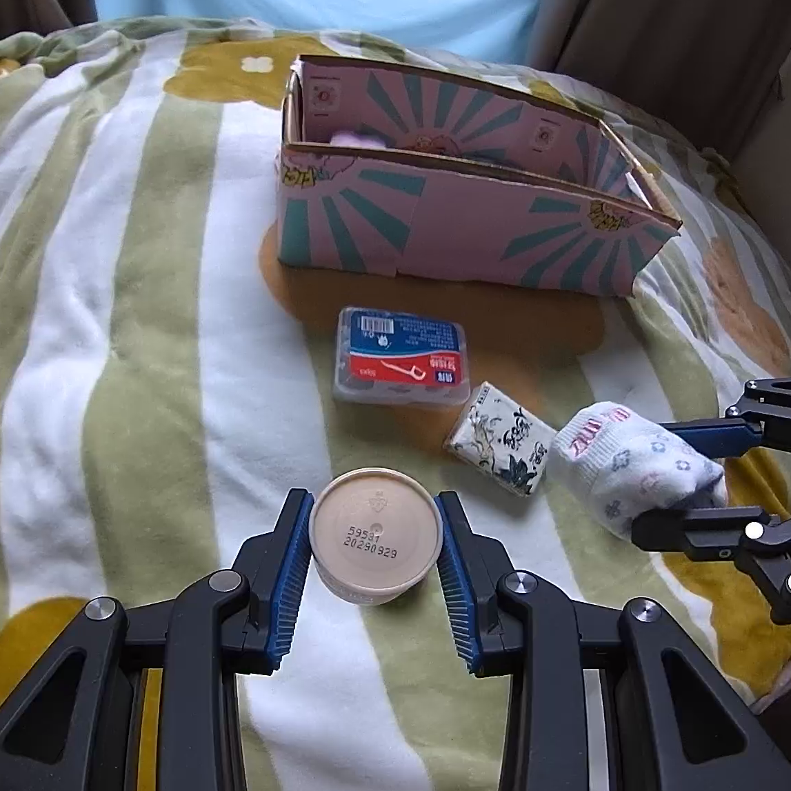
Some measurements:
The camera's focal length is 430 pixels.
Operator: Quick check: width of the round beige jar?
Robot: 34 mm
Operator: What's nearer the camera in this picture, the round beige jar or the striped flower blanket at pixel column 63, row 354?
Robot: The round beige jar
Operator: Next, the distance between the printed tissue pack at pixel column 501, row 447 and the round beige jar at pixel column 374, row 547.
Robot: 165 mm
